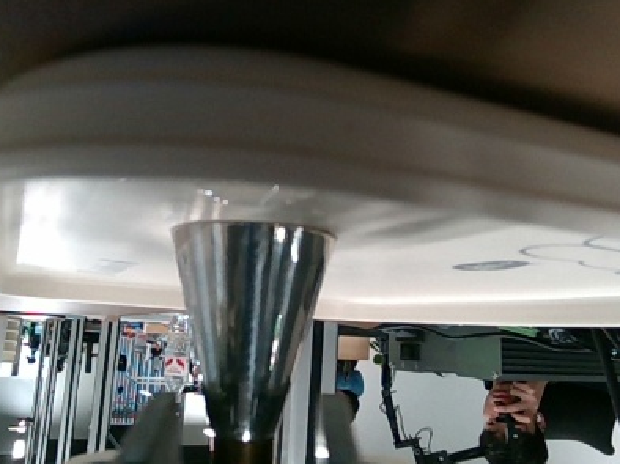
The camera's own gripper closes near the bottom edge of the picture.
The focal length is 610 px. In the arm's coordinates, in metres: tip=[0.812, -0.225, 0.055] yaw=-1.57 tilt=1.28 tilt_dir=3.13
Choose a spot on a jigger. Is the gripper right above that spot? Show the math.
Jigger: at (252, 276)
Where the gripper would land: (253, 270)
Error right in the image: about 0.003 m
Error up in the image: about 0.049 m
Image right, in the arm's axes = (cos(yaw), sin(yaw)) = (cos(-1.57), sin(-1.57)) = (0.001, -1.000)
Image up, in the arm's axes = (-sin(yaw), cos(yaw)) = (1.000, 0.001)
Move = error right * image right + error up * image up = 0.003 * (0.001, -1.000) + 0.049 * (1.000, 0.001) = (0.049, -0.003) m
Goal = tip + move = (0.812, -0.225) + (0.049, -0.003) = (0.861, -0.228) m
Distance to move = sqrt(0.049^2 + (-0.003)^2) = 0.049 m
Lined up (within 0.02 m)? 0.049 >= 0.02, so no
